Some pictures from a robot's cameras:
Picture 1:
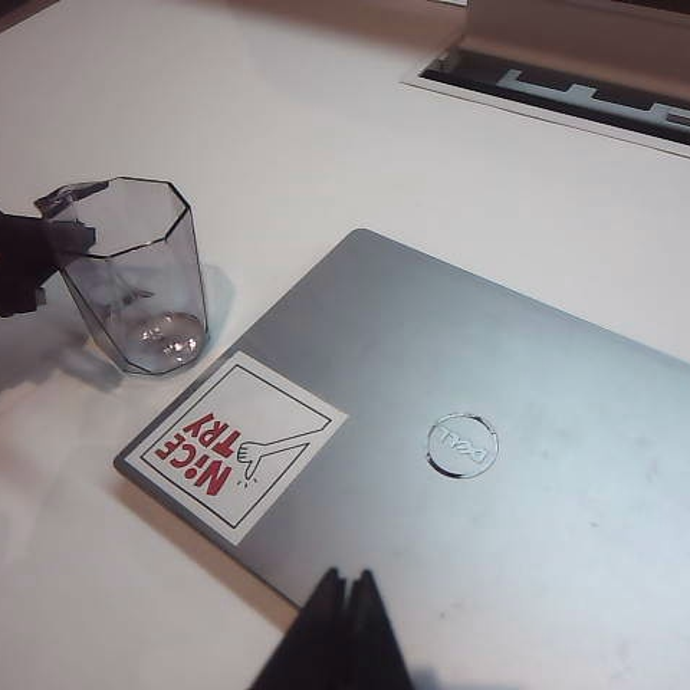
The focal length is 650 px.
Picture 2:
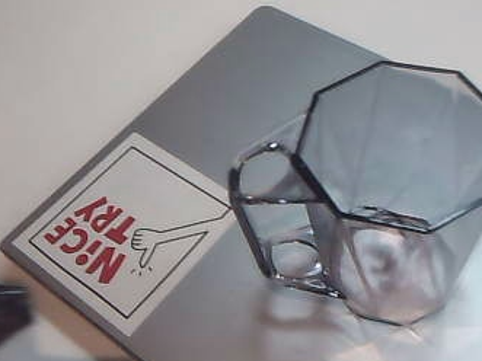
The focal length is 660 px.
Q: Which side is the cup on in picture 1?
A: left
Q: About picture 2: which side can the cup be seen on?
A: right
